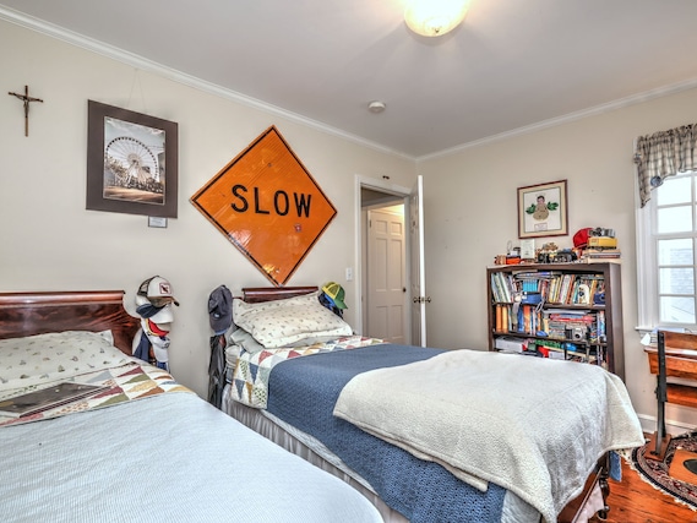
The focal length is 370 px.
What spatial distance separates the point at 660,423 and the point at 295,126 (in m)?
3.53

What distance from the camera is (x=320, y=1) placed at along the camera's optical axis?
6.20 ft

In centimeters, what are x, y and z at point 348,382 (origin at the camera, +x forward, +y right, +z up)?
(164, 0, -54)

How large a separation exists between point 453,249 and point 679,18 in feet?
8.16

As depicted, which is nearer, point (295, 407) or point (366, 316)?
point (295, 407)

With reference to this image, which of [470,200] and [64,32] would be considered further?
[470,200]

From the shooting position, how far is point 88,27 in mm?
2139

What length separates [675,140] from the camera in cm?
260

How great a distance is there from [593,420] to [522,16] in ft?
6.70

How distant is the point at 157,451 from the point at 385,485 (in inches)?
33.3

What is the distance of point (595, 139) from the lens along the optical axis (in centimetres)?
307

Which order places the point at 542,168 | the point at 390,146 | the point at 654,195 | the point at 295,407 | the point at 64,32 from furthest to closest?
the point at 390,146 > the point at 542,168 > the point at 654,195 > the point at 64,32 > the point at 295,407

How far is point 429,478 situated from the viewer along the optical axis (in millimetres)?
1261

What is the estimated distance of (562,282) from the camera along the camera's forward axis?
300cm

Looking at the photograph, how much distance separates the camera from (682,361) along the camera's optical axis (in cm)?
209

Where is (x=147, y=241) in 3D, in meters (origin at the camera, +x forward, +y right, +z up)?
(2.45, -1.29, 0.13)

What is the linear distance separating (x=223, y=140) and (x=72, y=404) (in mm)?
2065

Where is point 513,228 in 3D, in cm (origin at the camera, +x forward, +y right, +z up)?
(354, 164, 32)

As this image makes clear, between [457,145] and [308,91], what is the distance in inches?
73.8

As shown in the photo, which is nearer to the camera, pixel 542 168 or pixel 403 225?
pixel 542 168

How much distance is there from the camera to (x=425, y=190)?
4.34 metres

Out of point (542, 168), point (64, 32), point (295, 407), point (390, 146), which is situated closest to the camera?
point (295, 407)

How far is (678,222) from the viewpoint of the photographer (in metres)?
2.73
